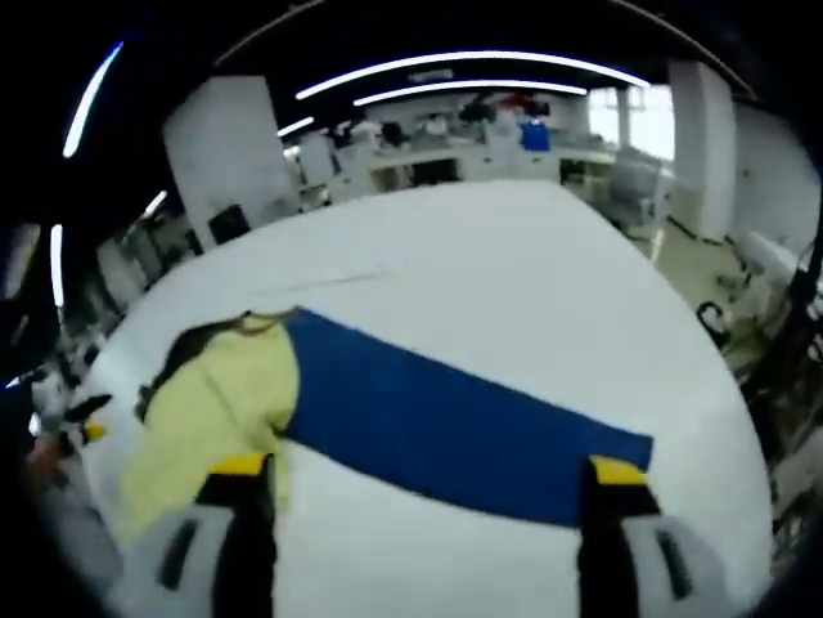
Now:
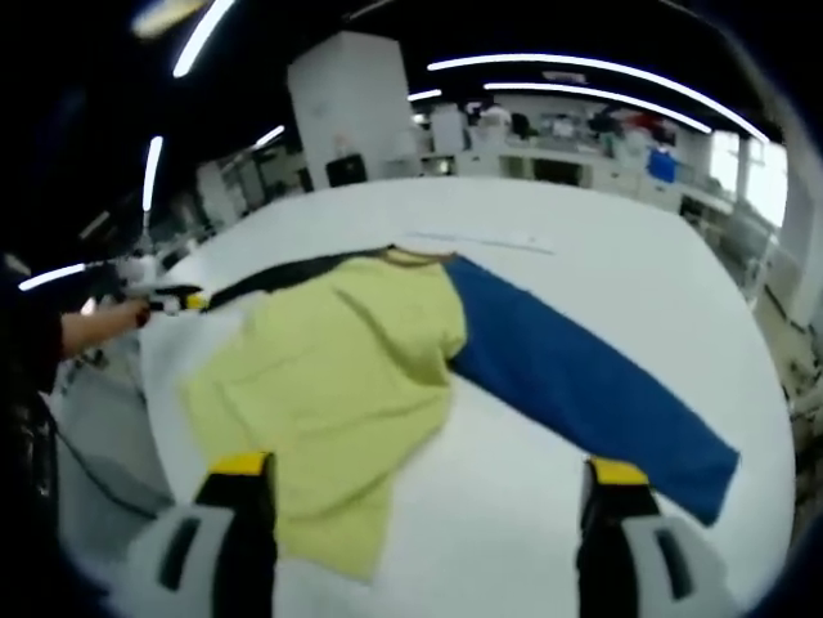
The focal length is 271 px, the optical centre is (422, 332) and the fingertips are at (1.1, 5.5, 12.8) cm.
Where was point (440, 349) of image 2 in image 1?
[268, 423]
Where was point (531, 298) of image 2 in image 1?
[361, 335]
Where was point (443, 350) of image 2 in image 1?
[271, 423]
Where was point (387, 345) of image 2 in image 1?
[236, 424]
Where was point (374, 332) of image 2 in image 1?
[228, 413]
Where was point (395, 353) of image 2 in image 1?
[242, 431]
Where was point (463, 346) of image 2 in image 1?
[295, 412]
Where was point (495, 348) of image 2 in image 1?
[326, 402]
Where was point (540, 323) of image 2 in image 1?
[370, 362]
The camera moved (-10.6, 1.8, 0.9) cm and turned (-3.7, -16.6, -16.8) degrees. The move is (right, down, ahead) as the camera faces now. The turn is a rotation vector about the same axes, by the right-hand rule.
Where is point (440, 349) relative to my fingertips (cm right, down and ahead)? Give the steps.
Match in image 1: (268, 423)
Lens distortion: too large to triangulate
Depth ≈ 23.2 cm
Right of the camera = (x - centre x) · depth / focal length = (440 - 422) · 23.2 / 271 = 1.5 cm
Down from the camera = (y - centre y) · depth / focal length = (349 - 332) · 23.2 / 271 = 1.5 cm
Offset = (right, down, depth) - fingertips = (1.5, 1.5, 23.2) - (1.1, 5.5, 12.8) = (0.4, -4.0, 10.4) cm
Between the fingers? no
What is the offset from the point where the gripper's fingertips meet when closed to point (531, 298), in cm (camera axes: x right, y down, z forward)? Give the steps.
Match in image 1: (361, 335)
Lens distortion: too large to triangulate
Depth ≈ 30.4 cm
Right of the camera ≈ 13.1 cm
Down from the camera ≈ -4.2 cm
Offset = (right, down, depth) - fingertips = (13.1, -4.2, 30.4) - (1.1, 5.5, 12.8) = (12.0, -9.7, 17.6) cm
Between the fingers? no
